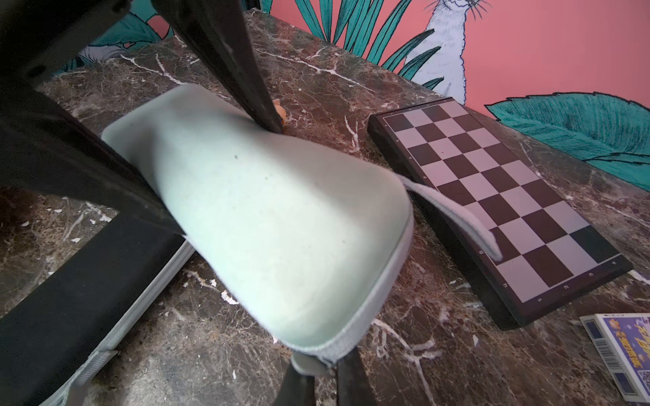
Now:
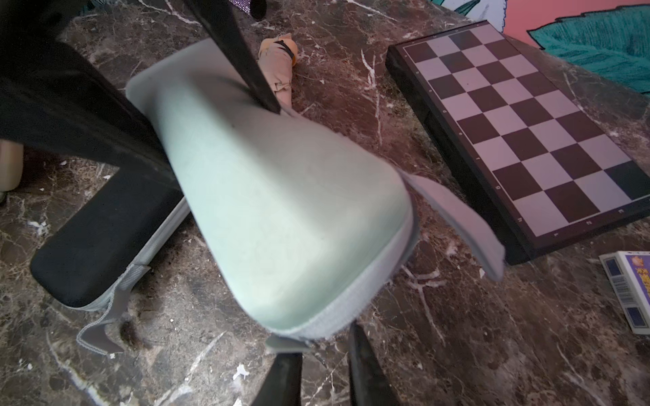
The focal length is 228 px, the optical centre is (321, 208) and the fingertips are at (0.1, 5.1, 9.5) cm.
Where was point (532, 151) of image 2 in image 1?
[506, 216]
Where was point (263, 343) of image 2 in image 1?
out of view
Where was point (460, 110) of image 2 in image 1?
[438, 176]
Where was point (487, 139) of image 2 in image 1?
[465, 204]
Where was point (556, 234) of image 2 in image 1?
[539, 299]
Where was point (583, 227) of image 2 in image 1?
[562, 292]
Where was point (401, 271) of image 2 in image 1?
[396, 341]
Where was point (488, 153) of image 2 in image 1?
[468, 218]
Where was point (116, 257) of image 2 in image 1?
[78, 343]
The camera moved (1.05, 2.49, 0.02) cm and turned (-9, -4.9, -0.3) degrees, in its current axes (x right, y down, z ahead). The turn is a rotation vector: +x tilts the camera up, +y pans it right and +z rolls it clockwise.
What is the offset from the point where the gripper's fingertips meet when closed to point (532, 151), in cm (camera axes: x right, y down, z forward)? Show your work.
In image 1: (506, 216)
Lens distortion: small, but non-square pixels can throw off triangulation
Depth ~ 22.8 cm
Right of the camera ~ 21.1 cm
Down from the camera ~ -5.4 cm
Offset = (right, down, depth) - fingertips = (21.1, -5.4, 22.8) - (0.1, 5.1, 9.5) = (21.0, -10.5, 13.3) cm
Between the fingers? no
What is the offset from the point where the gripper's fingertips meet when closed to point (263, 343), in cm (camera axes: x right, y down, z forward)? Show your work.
In image 1: out of view, so can't triangulate
Depth ~ 19.6 cm
Right of the camera ~ -5.0 cm
Down from the camera ~ 10.8 cm
Offset = (right, down, depth) - fingertips = (-5.0, 10.8, 19.6) - (0.1, 5.1, 9.5) = (-5.1, 5.7, 10.1) cm
Between the fingers? no
